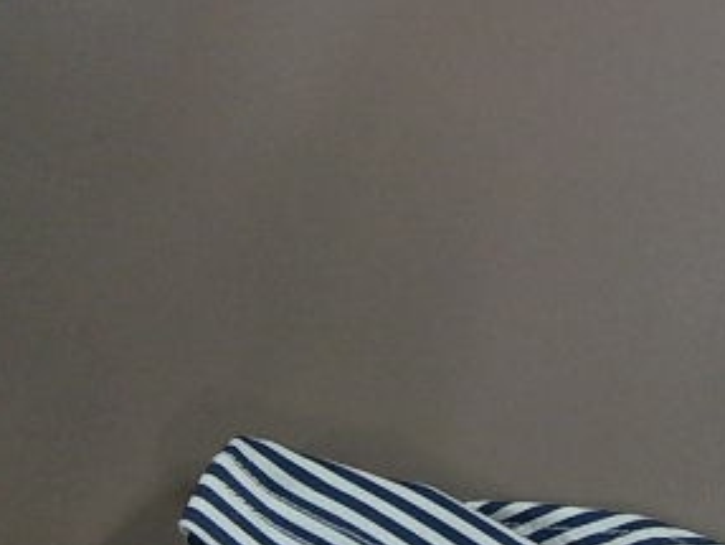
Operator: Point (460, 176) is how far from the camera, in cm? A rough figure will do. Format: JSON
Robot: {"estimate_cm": 34}
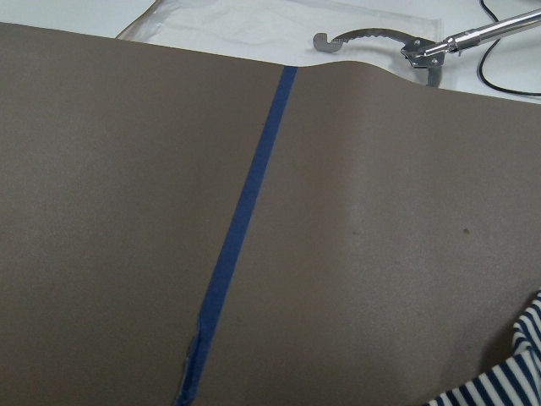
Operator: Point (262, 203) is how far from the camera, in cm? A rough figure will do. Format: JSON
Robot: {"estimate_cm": 23}
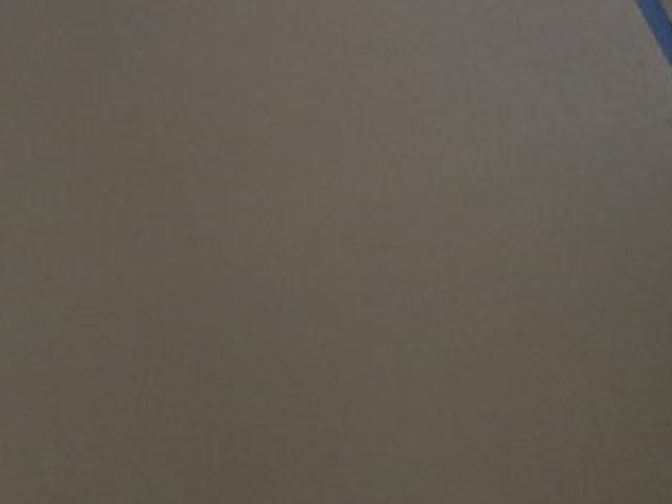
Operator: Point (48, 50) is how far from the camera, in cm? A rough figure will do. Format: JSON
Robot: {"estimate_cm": 47}
